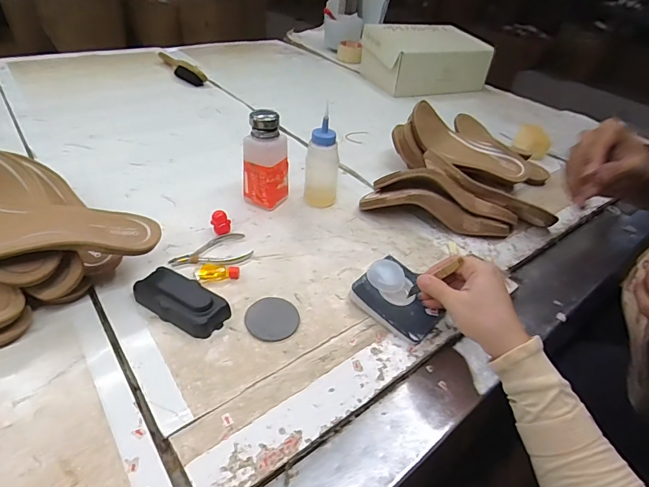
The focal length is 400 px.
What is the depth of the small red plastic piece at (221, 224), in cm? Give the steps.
Endpoints: (219, 209), (219, 235)
Actual size ≈ 3.5 cm
Size in the image = 235 − 209 = 26 px
Depth = focal length × actual size ÷ size in the image = 400 × 3.5 ÷ 26 = 53.8 cm
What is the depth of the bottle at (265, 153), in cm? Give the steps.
Endpoints: (266, 109), (266, 210)
Actual size ≈ 14.7 cm
Size in the image = 210 − 109 = 101 px
Depth = focal length × actual size ÷ size in the image = 400 × 14.7 ÷ 101 = 58.2 cm
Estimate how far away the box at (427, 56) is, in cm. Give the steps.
Endpoints: (361, 59), (491, 62)
Actual size ≈ 36.2 cm
Size in the image = √((491 − 361)² + (62 − 59)²) = 130 px
Depth = focal length × actual size ÷ size in the image = 400 × 36.2 ÷ 130 = 111.4 cm
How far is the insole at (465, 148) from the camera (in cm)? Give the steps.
Endpoints: (410, 116), (523, 181)
Actual size ≈ 22.4 cm
Size in the image = √((523 − 410)² + (181 − 116)²) = 130 px
Depth = focal length × actual size ÷ size in the image = 400 × 22.4 ÷ 130 = 68.9 cm
